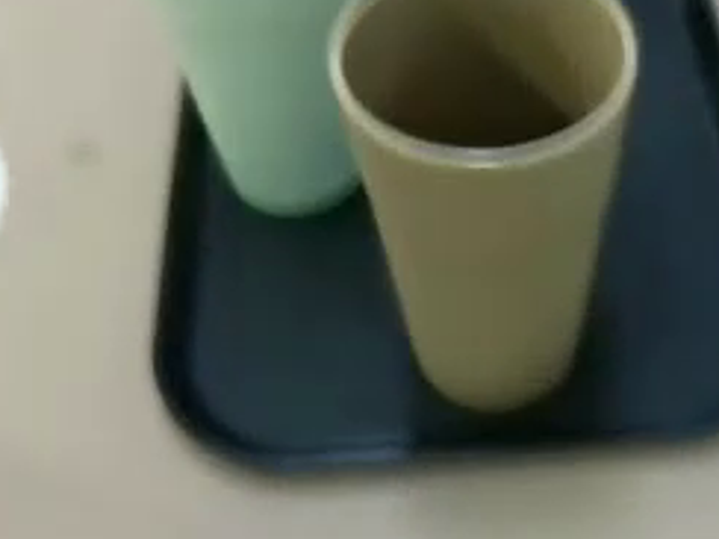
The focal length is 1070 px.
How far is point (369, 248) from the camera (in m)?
0.457
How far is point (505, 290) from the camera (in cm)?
33.3
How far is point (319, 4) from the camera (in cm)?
36.9
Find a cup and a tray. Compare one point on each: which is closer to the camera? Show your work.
Cup: pixel (481, 57), depth ≈ 34.4 cm
Tray: pixel (278, 351), depth ≈ 43.5 cm
Compare the depths: 34.4 < 43.5
Closer: cup
